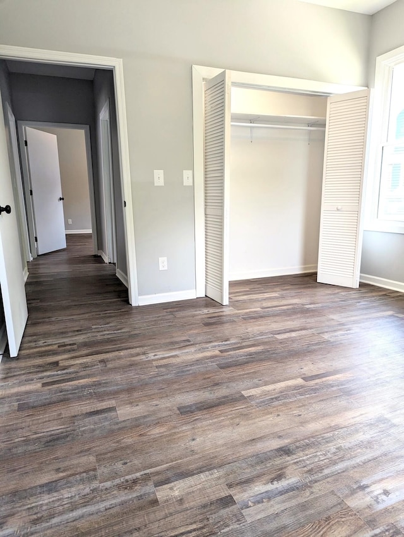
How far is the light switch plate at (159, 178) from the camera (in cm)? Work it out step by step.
Edge pixels: (158, 169), (159, 186)
True span ≈ 15.4 cm
Span in pixels = √((159 − 158)² + (186 − 169)²) = 17 px
Focal length ≈ 350 px
Depth = focal length × true span / span in pixels = 350 × 15.4 / 17 = 317.1 cm
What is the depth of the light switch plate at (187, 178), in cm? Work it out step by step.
Edge pixels: (187, 170), (188, 186)
True span ≈ 15.5 cm
Span in pixels = √((188 − 187)² + (186 − 170)²) = 16 px
Depth = focal length × true span / span in pixels = 350 × 15.5 / 16 = 339.1 cm
